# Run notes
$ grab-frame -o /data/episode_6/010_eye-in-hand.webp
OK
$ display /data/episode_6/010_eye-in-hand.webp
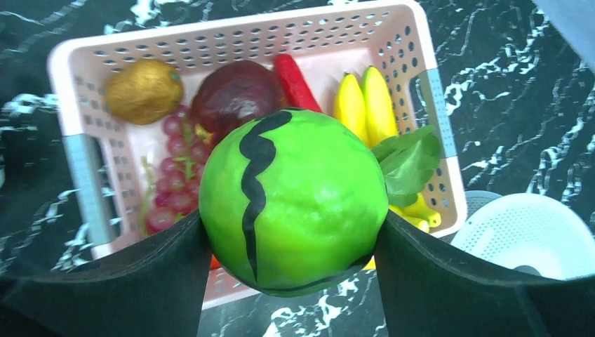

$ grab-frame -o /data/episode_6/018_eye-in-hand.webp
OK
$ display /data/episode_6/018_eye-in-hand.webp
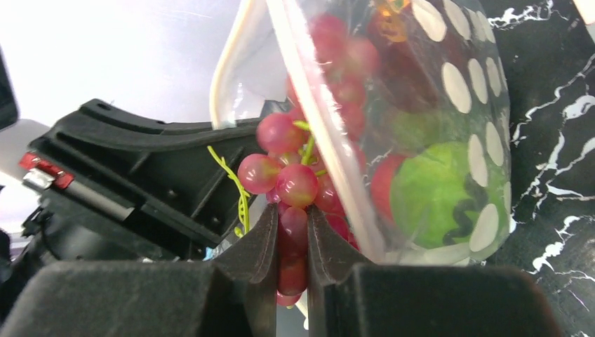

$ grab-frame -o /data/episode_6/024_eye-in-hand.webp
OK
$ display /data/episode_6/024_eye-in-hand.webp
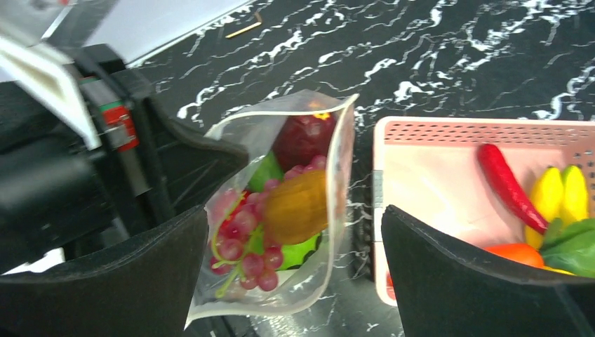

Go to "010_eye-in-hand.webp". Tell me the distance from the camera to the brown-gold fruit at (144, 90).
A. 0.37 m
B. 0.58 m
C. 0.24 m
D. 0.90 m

C

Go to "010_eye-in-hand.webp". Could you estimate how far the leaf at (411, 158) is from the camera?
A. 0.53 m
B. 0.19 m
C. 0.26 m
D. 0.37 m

C

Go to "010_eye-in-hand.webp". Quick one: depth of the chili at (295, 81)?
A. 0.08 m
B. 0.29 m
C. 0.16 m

B

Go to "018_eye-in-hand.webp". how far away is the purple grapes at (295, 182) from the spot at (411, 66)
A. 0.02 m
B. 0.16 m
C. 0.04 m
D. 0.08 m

D

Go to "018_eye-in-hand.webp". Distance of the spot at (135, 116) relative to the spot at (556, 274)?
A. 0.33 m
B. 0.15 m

A

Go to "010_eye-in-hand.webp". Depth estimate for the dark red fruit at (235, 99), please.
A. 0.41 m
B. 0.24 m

B

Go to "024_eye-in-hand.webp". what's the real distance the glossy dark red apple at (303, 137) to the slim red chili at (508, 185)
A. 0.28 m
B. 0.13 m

A

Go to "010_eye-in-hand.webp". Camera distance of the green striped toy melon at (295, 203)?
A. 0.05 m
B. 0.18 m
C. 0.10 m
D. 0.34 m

C

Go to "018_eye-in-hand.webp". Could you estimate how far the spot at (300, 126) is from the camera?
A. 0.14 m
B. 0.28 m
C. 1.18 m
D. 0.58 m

A

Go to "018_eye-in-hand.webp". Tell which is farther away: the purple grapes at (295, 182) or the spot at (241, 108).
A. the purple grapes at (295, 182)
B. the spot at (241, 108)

B

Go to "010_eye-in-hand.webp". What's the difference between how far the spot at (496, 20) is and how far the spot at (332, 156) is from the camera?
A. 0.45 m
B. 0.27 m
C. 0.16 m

B

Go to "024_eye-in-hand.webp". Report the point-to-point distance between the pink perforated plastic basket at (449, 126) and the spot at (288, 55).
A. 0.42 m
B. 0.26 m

B

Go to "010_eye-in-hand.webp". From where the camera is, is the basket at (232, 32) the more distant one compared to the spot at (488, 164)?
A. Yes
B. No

B

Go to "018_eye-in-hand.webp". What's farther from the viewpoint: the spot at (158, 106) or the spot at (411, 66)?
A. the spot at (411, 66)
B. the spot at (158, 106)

B

